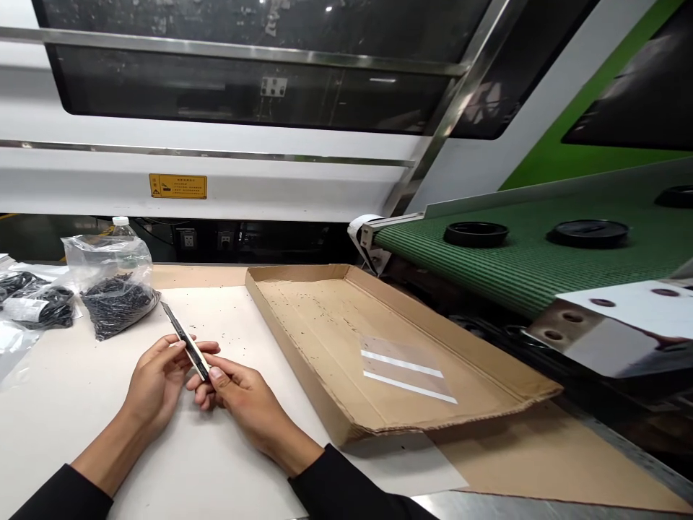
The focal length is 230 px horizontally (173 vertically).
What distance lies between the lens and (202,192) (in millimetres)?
516

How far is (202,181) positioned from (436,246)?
0.54 metres

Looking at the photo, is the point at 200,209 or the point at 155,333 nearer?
the point at 155,333

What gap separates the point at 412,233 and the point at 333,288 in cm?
25.7

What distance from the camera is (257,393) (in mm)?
252

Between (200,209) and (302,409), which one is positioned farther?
(200,209)

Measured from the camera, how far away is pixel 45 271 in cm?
32.9

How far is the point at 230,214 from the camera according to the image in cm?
59.1

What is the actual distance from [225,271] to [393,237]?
433 millimetres

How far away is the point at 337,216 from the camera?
2.544ft

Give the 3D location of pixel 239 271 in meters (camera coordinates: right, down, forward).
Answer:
(-0.295, 0.047, 0.642)

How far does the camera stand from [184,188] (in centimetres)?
48.5

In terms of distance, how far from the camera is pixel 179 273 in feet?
1.76

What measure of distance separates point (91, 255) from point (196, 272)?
0.32m

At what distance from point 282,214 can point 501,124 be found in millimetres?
562

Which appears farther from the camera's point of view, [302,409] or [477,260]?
[477,260]

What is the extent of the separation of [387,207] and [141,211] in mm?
707

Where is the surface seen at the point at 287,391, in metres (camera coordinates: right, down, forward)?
(-0.079, 0.255, 0.338)

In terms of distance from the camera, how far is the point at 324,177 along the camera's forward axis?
0.64 meters

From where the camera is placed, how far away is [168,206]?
0.49 metres

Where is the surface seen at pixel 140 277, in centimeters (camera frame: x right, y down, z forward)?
(-37.3, 4.8, 32.7)
